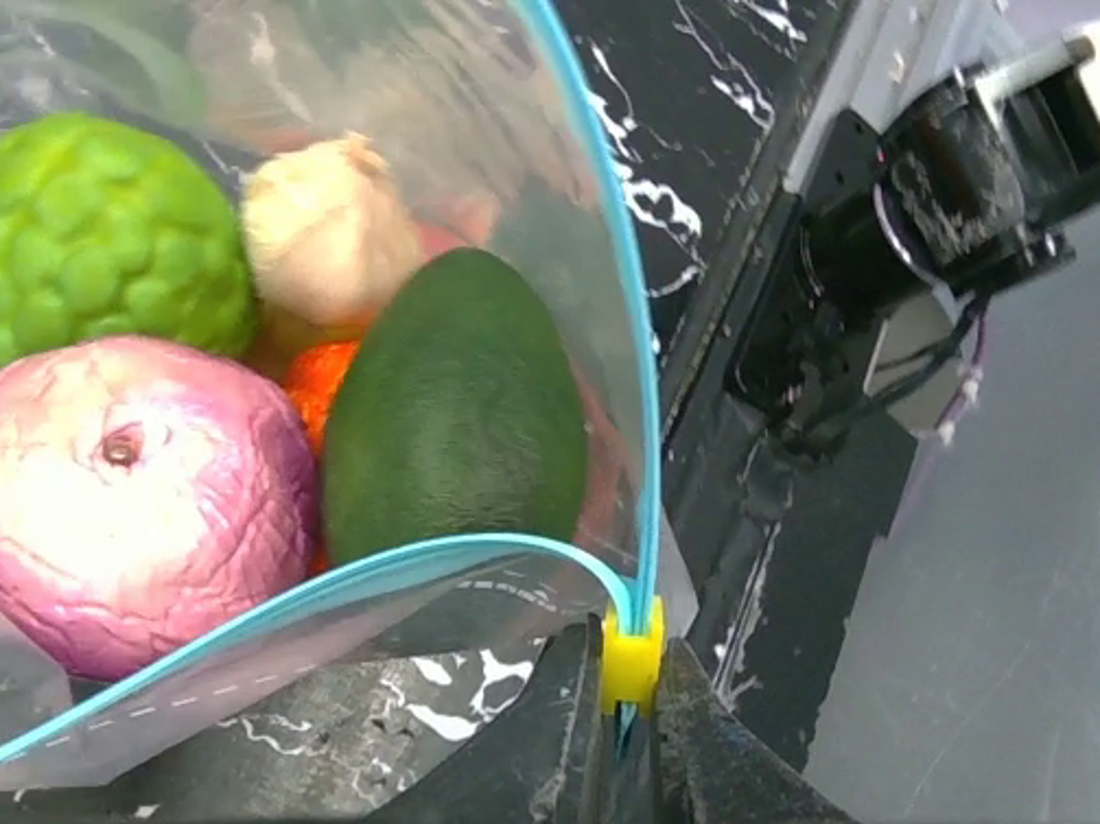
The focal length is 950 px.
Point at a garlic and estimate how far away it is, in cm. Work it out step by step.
Location: (333, 239)
Edges: (250, 260), (408, 211)
Apparent size = sqrt((408 - 250)^2 + (260 - 211)^2) = 165 px
Physical size: about 4.0 cm
Distance from the camera = focal length * physical size / apparent size = 950 * 4.0 / 165 = 23.0 cm
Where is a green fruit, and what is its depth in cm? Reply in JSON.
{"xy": [82, 245], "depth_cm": 20.6}
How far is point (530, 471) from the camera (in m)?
0.181
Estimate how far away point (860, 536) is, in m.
0.460
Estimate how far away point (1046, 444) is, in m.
0.557
